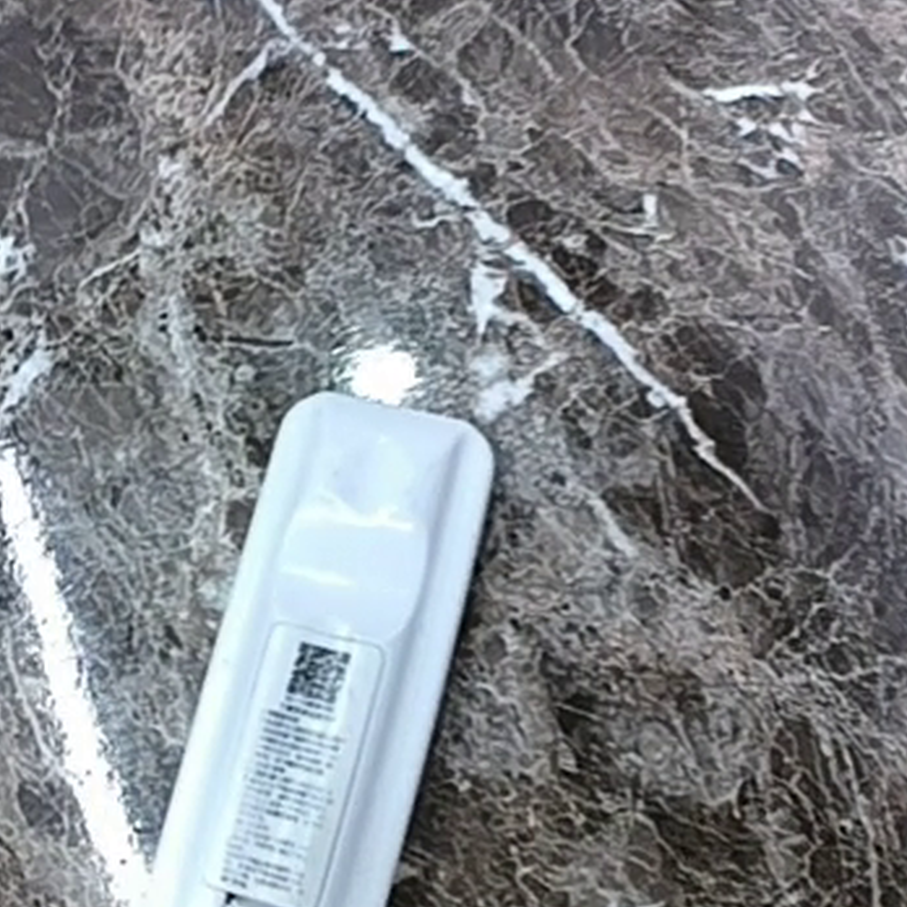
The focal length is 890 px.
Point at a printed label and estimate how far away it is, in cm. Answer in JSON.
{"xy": [314, 694], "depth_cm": 17.6}
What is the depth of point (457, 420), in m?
0.195
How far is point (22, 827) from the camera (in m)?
0.196
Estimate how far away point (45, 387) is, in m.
0.227
